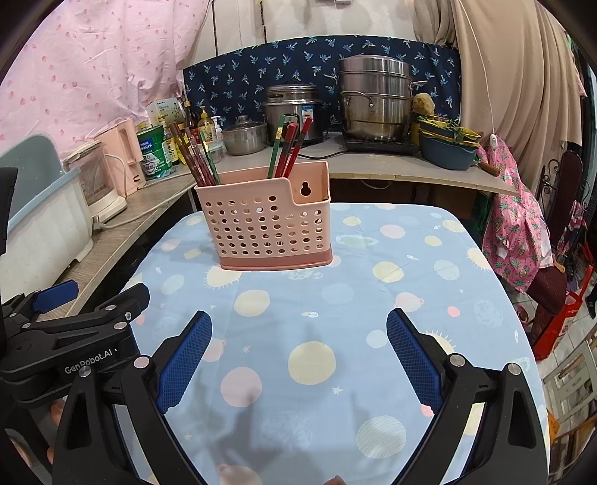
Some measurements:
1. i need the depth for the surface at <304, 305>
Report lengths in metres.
0.298 meters
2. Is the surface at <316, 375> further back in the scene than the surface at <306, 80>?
no
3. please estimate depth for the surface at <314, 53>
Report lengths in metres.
0.784 meters
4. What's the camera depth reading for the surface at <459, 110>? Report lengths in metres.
0.741 meters
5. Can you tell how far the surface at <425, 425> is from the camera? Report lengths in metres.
0.153 meters
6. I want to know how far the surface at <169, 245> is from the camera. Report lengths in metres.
0.443 meters
